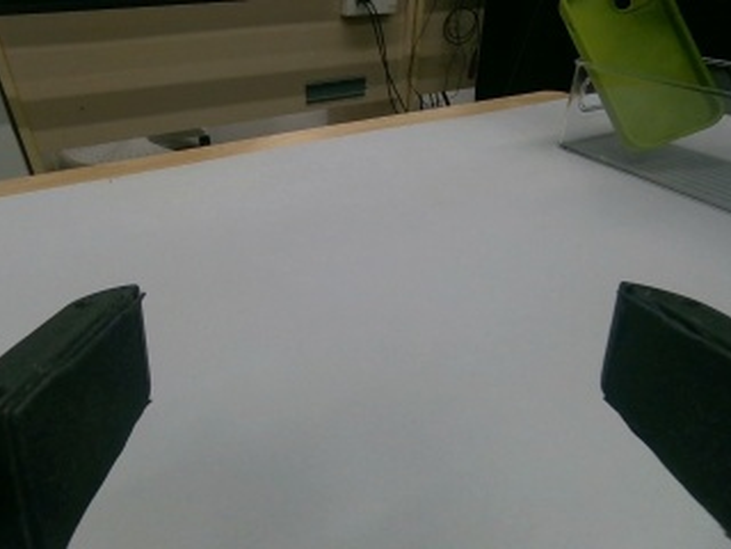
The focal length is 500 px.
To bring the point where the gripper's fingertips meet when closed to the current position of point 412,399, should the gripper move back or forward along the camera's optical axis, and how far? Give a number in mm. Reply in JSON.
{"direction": "forward", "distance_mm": 91}

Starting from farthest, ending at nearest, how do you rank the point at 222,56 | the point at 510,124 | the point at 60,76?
the point at 222,56 > the point at 60,76 > the point at 510,124

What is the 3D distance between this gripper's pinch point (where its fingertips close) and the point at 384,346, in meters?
0.120

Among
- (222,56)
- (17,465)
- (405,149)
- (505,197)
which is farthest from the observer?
(222,56)

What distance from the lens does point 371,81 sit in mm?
1627

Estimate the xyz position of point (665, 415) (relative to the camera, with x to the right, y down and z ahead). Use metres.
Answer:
(0.050, 0.023, 0.087)

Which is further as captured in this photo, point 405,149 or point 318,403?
point 405,149

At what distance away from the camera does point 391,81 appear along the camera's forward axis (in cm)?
165.6

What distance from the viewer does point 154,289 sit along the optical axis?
261 mm

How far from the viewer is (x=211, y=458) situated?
176 mm

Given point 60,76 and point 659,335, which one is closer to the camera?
point 659,335

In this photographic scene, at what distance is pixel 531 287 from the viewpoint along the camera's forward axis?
275 millimetres

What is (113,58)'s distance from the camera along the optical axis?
1.212 m

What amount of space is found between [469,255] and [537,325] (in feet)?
0.225

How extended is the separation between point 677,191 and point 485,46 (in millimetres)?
1234

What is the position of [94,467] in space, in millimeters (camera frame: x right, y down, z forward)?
(-40, 28, 69)

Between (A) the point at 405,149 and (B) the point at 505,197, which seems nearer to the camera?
(B) the point at 505,197

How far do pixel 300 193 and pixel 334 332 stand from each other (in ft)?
0.530

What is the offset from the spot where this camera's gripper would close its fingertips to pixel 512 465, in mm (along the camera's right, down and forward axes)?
(53, 60, 67)

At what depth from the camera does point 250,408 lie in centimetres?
19.7

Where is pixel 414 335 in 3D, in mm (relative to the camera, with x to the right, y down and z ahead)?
(23, 29, 239)

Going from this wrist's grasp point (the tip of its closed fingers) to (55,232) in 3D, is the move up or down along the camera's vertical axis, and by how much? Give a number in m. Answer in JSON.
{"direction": "up", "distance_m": 0.035}

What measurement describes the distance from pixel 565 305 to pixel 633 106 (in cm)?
22.2

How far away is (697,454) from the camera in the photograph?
0.267 ft

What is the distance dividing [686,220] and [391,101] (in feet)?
4.806

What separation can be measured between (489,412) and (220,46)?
1397 mm

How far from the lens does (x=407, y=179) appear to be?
39.5 cm
